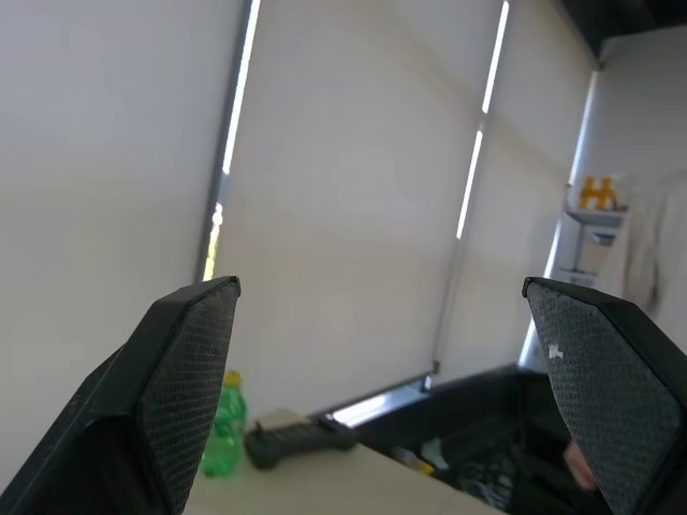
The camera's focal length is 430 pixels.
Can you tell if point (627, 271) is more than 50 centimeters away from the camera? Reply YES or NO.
YES
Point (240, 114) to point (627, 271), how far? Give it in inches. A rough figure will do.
~35 inches
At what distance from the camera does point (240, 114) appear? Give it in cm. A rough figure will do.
~93 centimeters
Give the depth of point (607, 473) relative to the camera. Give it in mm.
~75 millimeters
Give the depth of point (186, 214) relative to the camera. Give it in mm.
~849 millimeters
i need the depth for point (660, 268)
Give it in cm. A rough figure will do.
~86 centimeters
